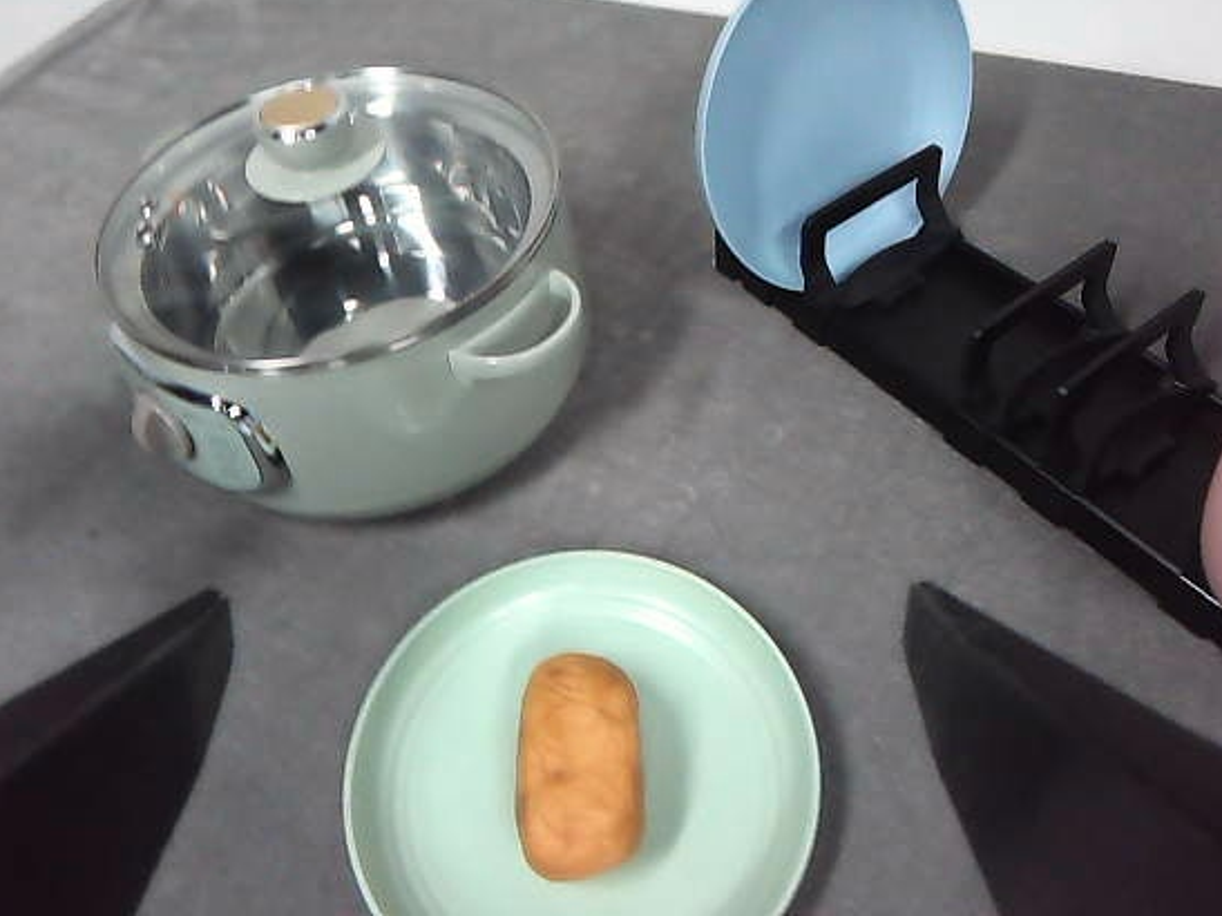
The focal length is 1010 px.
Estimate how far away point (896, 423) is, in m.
0.562
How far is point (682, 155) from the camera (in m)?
0.747
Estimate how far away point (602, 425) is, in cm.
58.4
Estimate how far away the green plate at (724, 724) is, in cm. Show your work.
Actual size ≈ 19.9 cm
Edge pixels: (354, 733), (812, 733)
Size in pixels = 812 - 354 = 458 px
Distance from the camera = focal length × actual size / size in pixels = 1010 × 19.9 / 458 = 43.9 cm
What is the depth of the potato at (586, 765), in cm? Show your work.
Actual size ≈ 4.8 cm
Edge pixels: (519, 769), (639, 762)
Size in pixels = √((639 - 519)² + (769 - 762)²) = 120 px
Distance from the camera = focal length × actual size / size in pixels = 1010 × 4.8 / 120 = 40.4 cm
